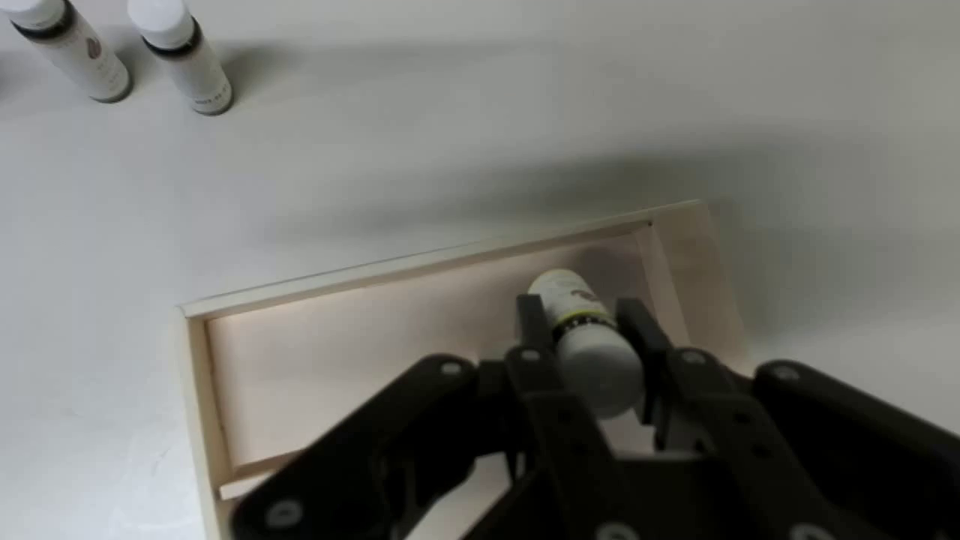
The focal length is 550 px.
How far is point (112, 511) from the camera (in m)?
0.261
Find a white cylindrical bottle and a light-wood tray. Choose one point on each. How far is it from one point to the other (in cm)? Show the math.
White cylindrical bottle: pixel (191, 47), depth ~ 24.5 cm
Light-wood tray: pixel (298, 343), depth ~ 28.7 cm
Offset across the image ~ 14.1 cm
Depth offset = 28.7 - 24.5 = 4.2 cm
Distance = sqrt(offset across the image**2 + depth offset**2) = sqrt(14.1**2 + 4.2**2) = 14.7 cm
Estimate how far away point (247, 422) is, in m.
0.277
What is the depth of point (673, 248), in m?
0.315
